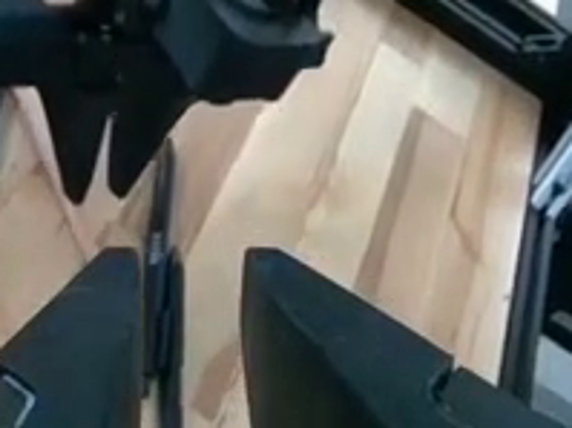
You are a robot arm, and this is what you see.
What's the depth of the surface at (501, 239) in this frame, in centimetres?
60.3cm
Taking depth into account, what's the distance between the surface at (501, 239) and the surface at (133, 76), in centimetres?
32.3cm
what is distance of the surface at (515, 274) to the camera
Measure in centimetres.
59.2cm
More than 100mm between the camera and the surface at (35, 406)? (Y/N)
N
